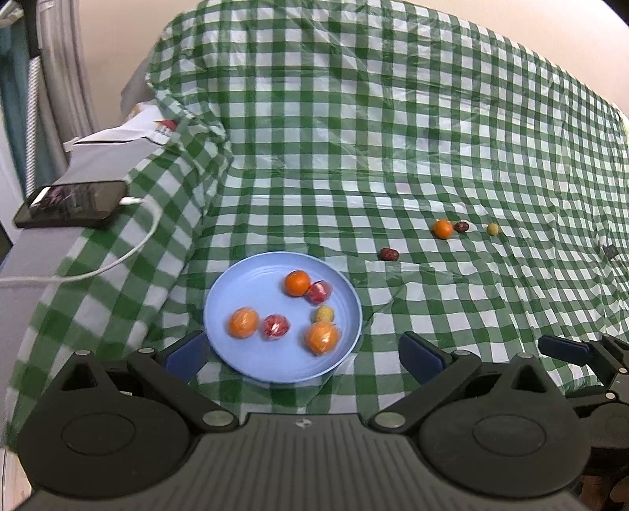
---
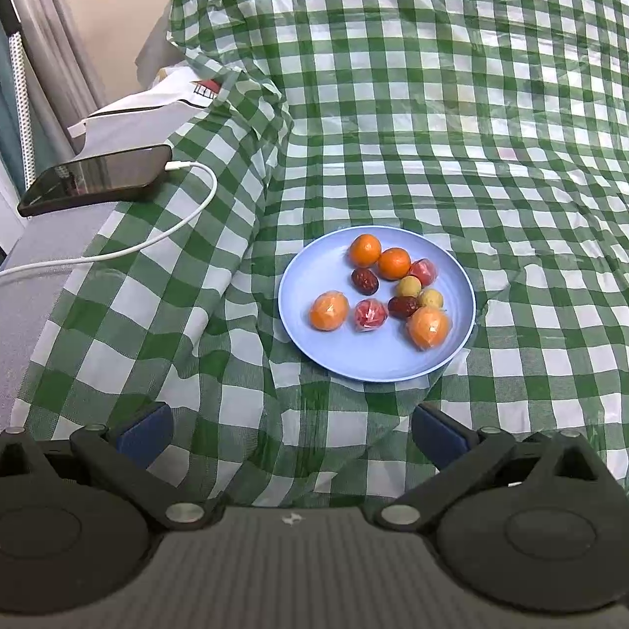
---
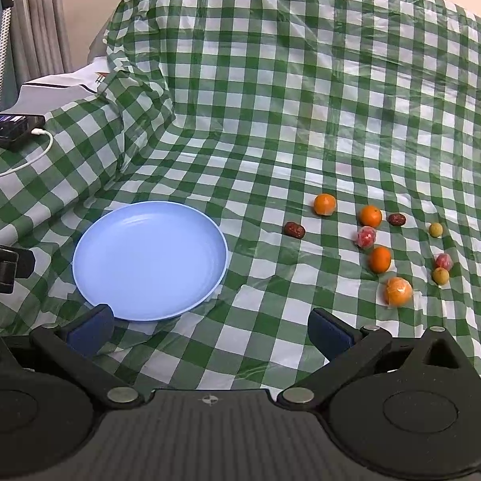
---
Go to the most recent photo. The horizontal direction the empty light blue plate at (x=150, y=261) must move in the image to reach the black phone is left.
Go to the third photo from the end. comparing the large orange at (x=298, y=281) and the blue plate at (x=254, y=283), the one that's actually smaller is the large orange.
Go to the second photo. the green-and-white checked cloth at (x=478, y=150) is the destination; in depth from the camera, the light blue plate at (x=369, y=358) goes farther
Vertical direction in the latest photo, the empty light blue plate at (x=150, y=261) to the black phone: up.
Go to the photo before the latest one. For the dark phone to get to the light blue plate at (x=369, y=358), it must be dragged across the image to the right.
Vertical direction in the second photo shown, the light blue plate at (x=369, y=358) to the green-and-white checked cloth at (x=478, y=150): up.
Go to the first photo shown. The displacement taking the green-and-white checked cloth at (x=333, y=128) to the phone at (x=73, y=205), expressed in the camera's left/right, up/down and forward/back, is 0.329 m to the left, 0.222 m down and 0.331 m back.
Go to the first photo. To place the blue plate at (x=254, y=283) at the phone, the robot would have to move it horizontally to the left in the image.
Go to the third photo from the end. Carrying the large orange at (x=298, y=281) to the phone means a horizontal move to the left in the frame.
